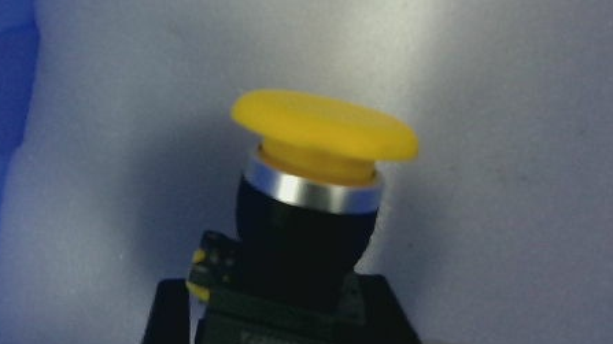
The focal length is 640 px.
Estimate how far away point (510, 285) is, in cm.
18.4
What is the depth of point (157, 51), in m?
0.186
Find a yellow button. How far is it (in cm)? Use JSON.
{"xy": [322, 140], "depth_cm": 12.8}
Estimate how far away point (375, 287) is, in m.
0.146
